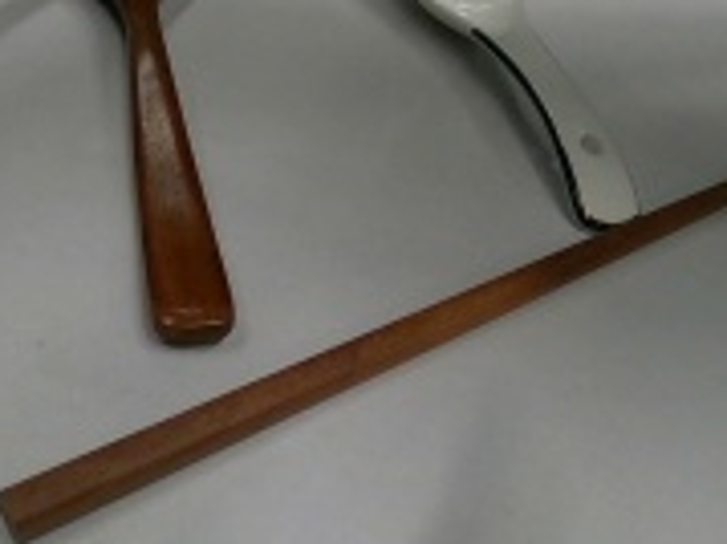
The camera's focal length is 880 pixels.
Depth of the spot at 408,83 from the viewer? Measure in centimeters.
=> 24.4
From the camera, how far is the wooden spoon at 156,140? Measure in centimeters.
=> 19.3
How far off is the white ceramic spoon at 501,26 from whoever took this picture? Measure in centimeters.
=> 25.1
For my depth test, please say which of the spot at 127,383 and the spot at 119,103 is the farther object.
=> spot at 119,103
